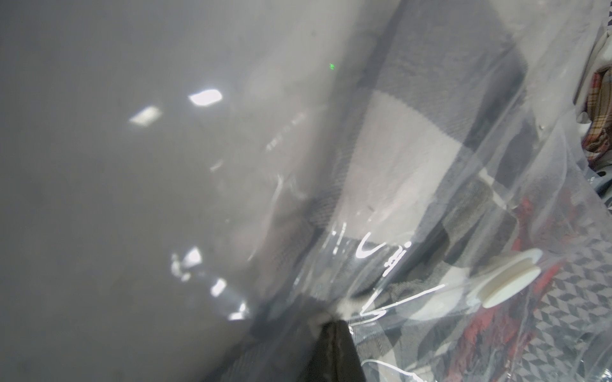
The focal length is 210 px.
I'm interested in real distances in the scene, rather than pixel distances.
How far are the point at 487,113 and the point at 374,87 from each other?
0.056m

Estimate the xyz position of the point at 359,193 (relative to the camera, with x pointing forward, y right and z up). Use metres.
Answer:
(0.074, 0.017, 0.000)

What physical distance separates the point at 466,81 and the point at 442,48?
0.016 m

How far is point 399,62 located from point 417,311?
0.390ft

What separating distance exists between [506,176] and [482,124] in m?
0.052

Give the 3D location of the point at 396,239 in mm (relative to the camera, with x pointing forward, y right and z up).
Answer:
(90, 36, -18)

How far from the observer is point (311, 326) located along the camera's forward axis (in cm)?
8.5

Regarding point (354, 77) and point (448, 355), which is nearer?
point (354, 77)

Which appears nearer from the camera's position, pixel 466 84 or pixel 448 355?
pixel 466 84

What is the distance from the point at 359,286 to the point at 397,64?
78 mm

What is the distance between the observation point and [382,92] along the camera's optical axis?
0.209 feet

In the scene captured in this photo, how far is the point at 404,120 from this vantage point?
0.225ft

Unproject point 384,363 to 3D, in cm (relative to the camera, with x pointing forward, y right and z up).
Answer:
(11.6, 4.0, -8.6)

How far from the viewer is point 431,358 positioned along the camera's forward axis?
147 mm

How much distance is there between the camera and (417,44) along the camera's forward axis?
0.063 m

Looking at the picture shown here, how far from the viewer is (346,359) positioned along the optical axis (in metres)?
0.067

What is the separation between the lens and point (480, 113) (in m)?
0.083

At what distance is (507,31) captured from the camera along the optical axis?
78mm

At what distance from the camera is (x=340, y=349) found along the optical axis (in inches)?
2.81

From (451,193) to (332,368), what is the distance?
0.262 ft

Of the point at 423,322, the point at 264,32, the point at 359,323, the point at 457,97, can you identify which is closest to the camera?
the point at 264,32

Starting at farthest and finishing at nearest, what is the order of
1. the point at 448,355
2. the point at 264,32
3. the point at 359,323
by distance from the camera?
1. the point at 448,355
2. the point at 359,323
3. the point at 264,32

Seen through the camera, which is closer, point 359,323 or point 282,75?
point 282,75
